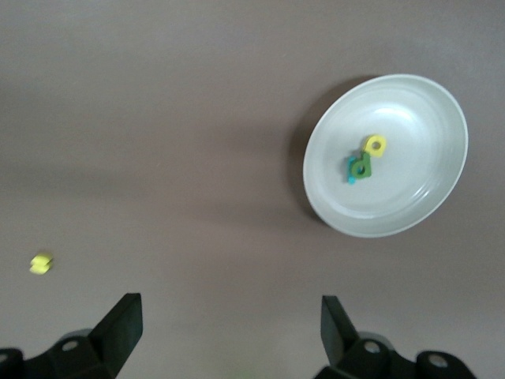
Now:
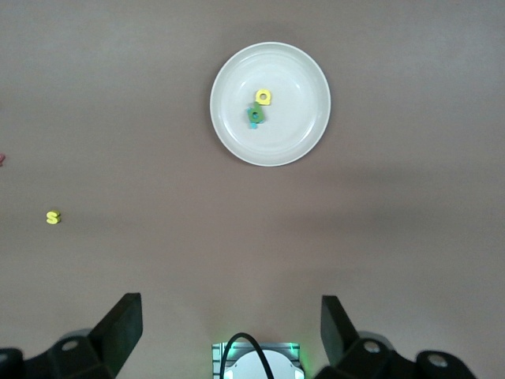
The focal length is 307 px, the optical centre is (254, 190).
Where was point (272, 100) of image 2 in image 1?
[386, 152]
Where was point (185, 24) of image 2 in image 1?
[290, 22]
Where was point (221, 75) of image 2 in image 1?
[331, 109]
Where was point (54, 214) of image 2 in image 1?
[44, 261]
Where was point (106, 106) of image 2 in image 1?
[145, 123]
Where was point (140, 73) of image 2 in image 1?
[208, 82]
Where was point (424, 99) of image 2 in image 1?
out of view
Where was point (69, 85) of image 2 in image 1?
[93, 83]
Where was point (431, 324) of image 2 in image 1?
out of view
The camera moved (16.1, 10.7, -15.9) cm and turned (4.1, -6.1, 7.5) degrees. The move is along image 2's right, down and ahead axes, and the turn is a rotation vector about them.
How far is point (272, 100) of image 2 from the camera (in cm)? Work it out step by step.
Match in image 1: (386, 152)
Lens distortion: small
Corrected for the turn = (386, 152) rotated by (-4.1, 6.1, -7.5) degrees = (420, 153)
Parallax in x = 420 − 272 = 148 px
Pixels from centre = 420 − 254 = 166 px
Depth = (focal length × move right − pixels from centre × move ahead) ÷ parallax = (307 × 16.1 − 166 × (-15.9)) ÷ 148 = (4942.7 − (-2639.4)) ÷ 148 = 7582.1 ÷ 148 = 51.2 cm
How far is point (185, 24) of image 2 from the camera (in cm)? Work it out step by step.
Match in image 1: (290, 22)
Lens distortion: small
Corrected for the turn = (290, 22) rotated by (-4.1, 6.1, -7.5) degrees = (301, 42)
Parallax in x = 301 − 185 = 116 px
Pixels from centre = 301 − 254 = 47 px
Depth = (focal length × move right − pixels from centre × move ahead) ÷ parallax = (307 × 16.1 − 47 × (-15.9)) ÷ 116 = (4942.7 − (-747.3)) ÷ 116 = 5690 ÷ 116 = 49.1 cm
